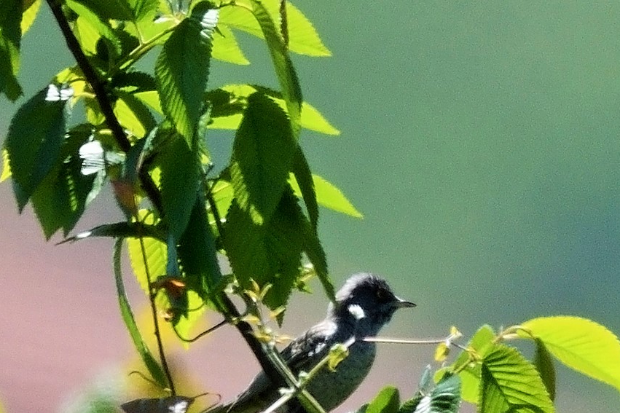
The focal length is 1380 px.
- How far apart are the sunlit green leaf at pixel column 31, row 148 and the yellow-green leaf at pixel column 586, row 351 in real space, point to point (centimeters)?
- About 34.7 centimeters apart.
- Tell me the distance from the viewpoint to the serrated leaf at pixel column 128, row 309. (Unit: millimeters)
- 796 millimeters from the camera.
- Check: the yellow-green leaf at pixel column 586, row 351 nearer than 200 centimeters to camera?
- yep
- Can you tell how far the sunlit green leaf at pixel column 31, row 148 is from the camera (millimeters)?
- 808 millimeters from the camera.
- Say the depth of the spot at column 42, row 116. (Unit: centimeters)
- About 81.7 centimeters from the camera.
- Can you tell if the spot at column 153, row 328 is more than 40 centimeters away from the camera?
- yep
